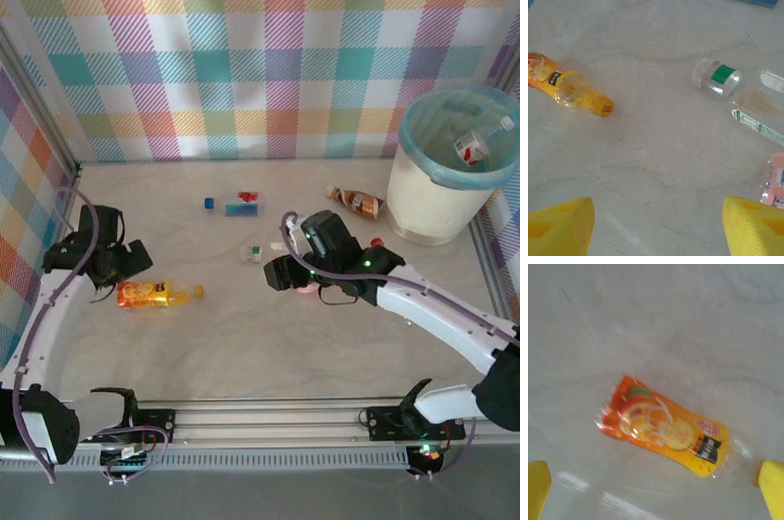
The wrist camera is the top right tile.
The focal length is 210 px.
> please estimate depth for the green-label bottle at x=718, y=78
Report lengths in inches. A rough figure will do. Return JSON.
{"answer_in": 10}
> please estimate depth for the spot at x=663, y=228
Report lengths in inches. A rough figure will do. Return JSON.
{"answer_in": 11}
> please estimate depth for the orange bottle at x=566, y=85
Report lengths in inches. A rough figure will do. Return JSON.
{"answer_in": 13}
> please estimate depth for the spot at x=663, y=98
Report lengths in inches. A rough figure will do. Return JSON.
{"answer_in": 13}
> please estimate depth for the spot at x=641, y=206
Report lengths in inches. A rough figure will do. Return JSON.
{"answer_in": 11}
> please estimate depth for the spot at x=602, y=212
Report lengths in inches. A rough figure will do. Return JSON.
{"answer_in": 12}
